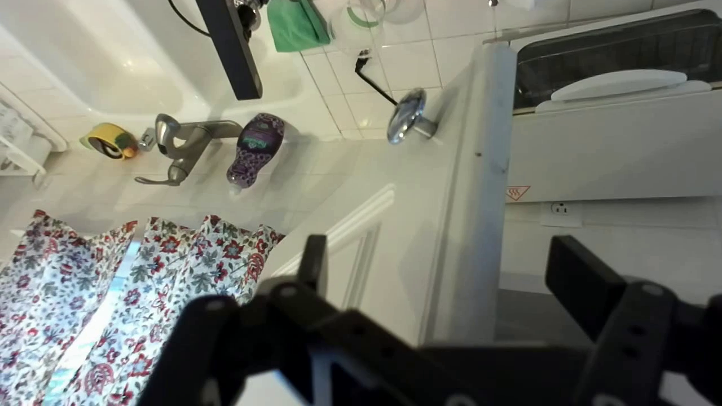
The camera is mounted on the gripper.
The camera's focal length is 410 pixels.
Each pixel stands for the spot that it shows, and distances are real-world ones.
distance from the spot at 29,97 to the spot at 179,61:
63.3 cm
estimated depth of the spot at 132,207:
120.8 cm
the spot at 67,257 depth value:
106.5 cm
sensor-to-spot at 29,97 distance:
132.2 cm
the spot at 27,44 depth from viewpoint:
112.8 cm
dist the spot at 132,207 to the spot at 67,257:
21.1 cm
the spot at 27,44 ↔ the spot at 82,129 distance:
33.3 cm
